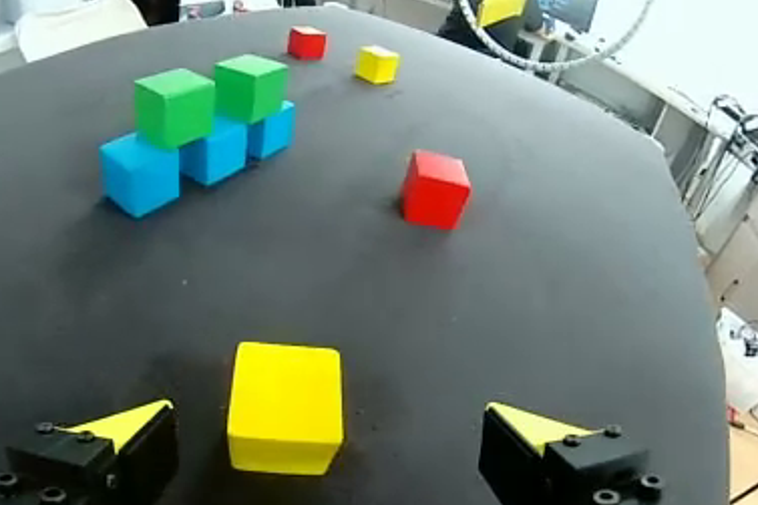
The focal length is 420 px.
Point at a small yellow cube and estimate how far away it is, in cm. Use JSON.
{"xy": [286, 401], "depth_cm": 11.0}
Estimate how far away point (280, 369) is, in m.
0.116
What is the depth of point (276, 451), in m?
0.107
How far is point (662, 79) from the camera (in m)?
1.859
